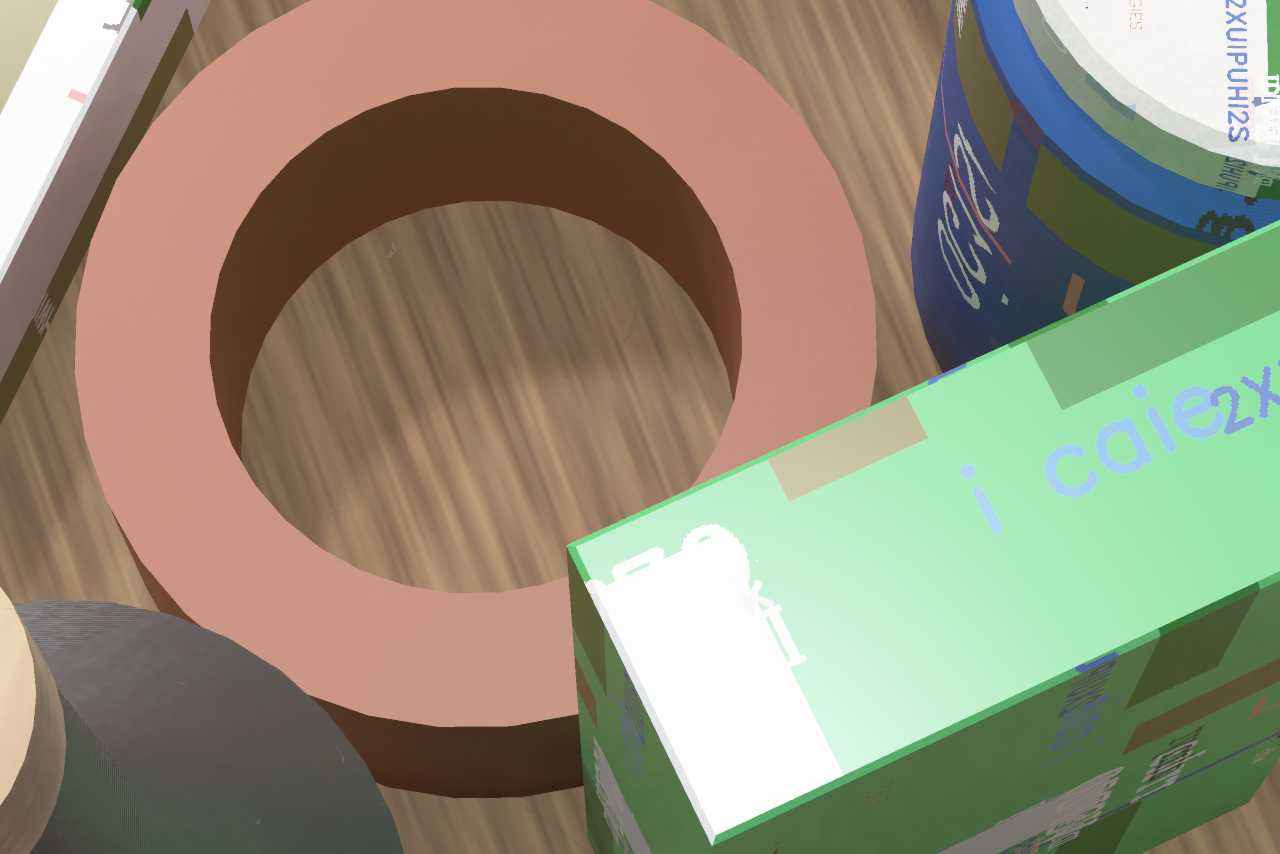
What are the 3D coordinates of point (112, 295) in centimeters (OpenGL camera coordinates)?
(-7.5, 1.9, -59.1)

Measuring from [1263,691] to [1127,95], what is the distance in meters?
0.081

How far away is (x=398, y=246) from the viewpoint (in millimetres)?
644

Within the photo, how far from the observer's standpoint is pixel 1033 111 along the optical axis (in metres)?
0.515

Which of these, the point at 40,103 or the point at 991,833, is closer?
the point at 991,833

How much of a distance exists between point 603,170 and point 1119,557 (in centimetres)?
18.2

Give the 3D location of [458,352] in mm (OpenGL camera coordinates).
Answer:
(-28, 12, -639)

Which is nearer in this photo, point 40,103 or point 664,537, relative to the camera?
point 664,537

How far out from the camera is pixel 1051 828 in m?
0.550

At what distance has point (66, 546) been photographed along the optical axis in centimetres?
63.0

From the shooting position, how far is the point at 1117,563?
45.6 centimetres

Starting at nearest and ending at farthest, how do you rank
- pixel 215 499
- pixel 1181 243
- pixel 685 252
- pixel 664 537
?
pixel 664 537 → pixel 1181 243 → pixel 215 499 → pixel 685 252

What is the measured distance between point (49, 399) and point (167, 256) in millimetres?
54

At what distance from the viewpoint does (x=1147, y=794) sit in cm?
56.1

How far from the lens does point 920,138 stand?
2.128ft

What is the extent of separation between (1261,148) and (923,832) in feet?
0.303

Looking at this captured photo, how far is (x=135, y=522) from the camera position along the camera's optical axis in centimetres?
58.1

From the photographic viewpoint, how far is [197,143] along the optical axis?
1.960 ft

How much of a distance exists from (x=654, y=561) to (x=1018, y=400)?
4.5cm

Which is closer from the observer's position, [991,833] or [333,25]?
[991,833]

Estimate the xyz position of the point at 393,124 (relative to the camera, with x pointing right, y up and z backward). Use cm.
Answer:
(-3.6, 4.4, -60.8)

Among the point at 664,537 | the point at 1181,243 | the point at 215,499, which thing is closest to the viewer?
the point at 664,537

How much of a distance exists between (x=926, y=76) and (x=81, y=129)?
0.440ft
